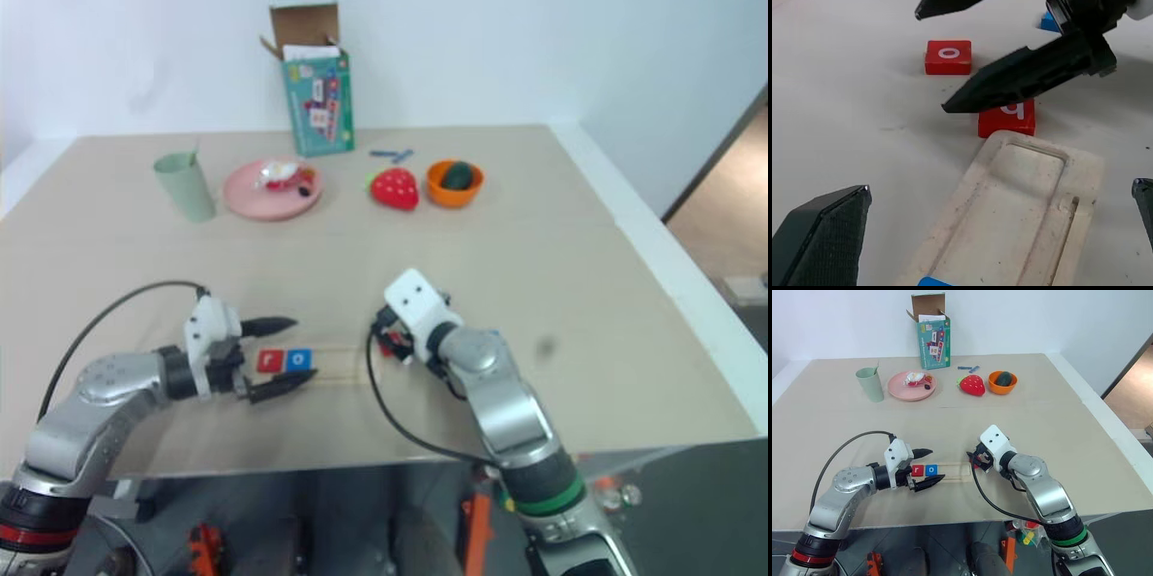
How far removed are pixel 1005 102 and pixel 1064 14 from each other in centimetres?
5.8

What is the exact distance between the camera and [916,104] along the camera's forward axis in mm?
232

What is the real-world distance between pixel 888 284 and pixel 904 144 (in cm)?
8.2

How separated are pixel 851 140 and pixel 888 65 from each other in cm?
8.0

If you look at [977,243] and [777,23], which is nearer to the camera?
[977,243]

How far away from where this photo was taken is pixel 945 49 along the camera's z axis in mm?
263

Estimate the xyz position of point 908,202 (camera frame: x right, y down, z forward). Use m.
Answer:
(-0.025, 0.027, 0.173)

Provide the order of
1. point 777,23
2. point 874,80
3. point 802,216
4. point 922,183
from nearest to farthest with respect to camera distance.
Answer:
1. point 802,216
2. point 922,183
3. point 874,80
4. point 777,23

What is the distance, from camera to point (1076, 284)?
14.0cm

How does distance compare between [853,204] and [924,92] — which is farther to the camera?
[924,92]

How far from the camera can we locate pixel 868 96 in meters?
0.239

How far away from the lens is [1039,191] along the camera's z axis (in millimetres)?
174

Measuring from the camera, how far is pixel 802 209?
0.079 metres

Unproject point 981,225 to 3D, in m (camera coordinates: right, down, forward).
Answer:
(0.008, 0.036, 0.159)

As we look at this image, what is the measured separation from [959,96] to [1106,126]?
86 millimetres

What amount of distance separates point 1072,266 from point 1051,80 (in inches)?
3.47

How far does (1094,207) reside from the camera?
0.555 ft

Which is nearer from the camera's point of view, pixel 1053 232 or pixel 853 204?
pixel 853 204

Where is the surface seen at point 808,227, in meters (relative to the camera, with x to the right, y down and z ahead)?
(-0.030, 0.016, 0.072)

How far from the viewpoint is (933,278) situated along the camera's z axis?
132 millimetres

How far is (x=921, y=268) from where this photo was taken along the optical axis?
14.1 cm

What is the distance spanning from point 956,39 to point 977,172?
0.147 m

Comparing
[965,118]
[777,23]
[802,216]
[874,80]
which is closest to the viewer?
[802,216]
